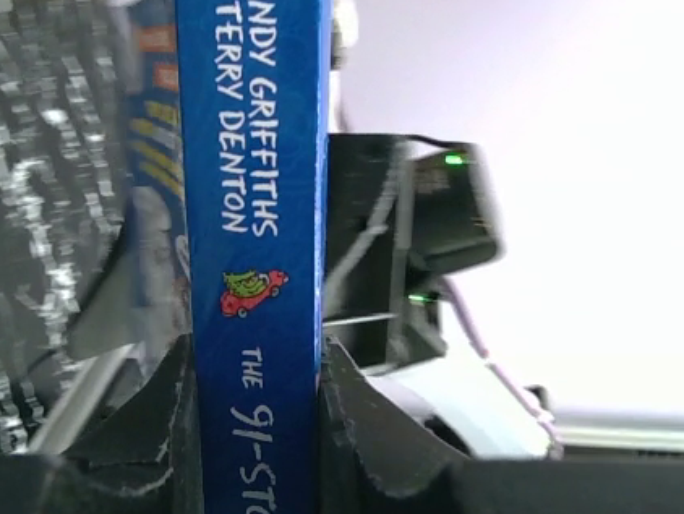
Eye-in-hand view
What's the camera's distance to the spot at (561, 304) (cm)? 89.5 cm
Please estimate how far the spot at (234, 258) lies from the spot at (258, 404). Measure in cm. 2.9 cm
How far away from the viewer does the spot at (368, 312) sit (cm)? 27.3 cm
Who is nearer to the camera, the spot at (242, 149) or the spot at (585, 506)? The spot at (585, 506)
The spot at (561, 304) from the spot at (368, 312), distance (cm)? 68.7 cm
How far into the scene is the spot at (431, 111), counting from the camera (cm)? 75.8 cm
